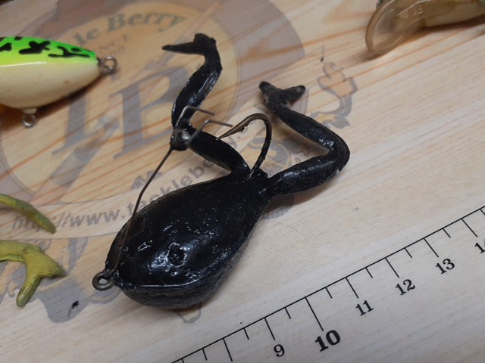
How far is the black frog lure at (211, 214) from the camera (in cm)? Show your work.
Endpoints: (215, 39), (135, 301)
Actual span: about 6.9 cm
Apparent span = sqrt((215 - 135)^2 + (301 - 39)^2) = 274 px
Focal length: about 380 px
Depth = focal length * actual span / apparent span = 380 * 6.9 / 274 = 9.6 cm
